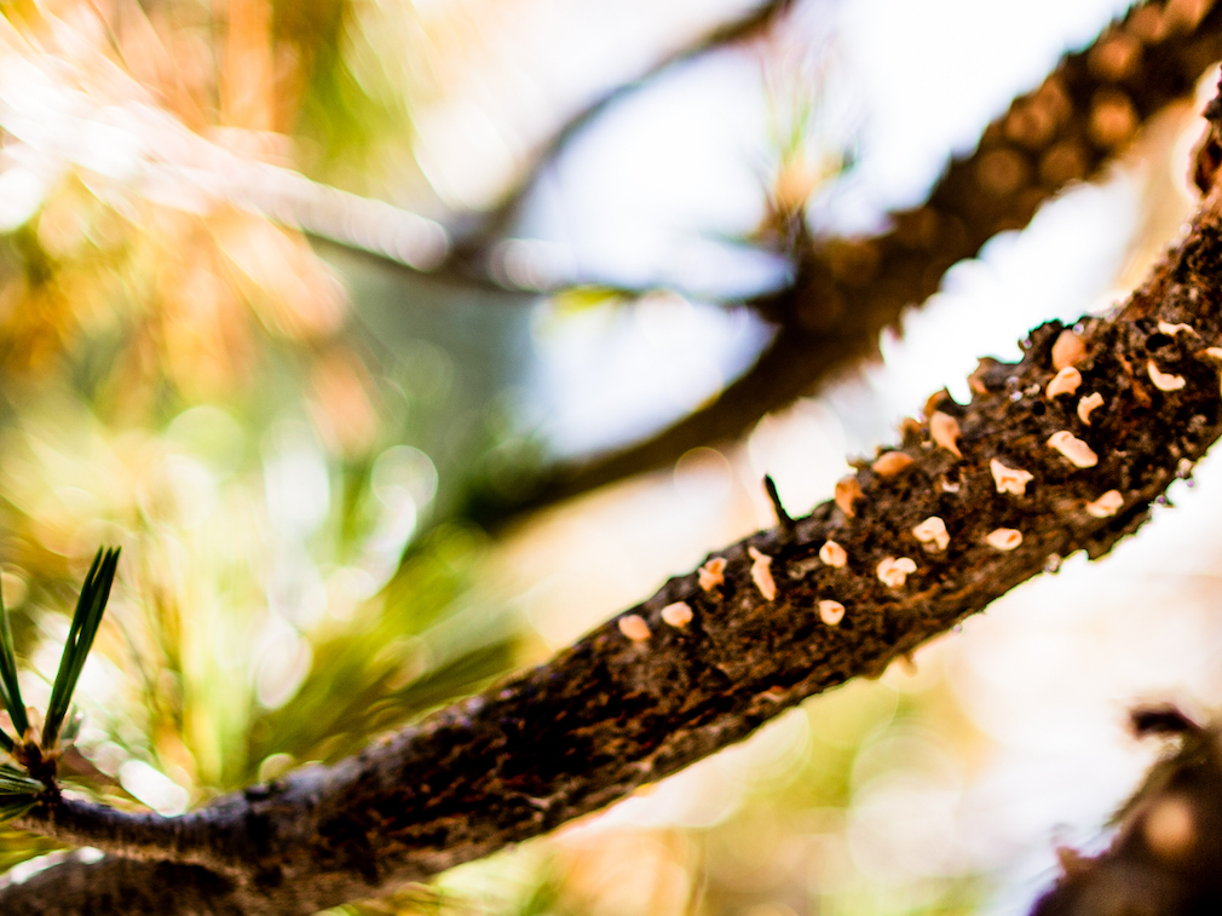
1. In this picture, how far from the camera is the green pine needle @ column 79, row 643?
15.7 cm.
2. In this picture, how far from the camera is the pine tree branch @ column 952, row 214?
30.6 cm.
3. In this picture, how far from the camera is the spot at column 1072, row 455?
16.2 cm.
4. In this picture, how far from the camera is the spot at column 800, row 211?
33.4 cm.
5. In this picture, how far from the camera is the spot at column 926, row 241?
31.5 cm.
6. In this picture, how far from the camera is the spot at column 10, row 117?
29.7 cm.
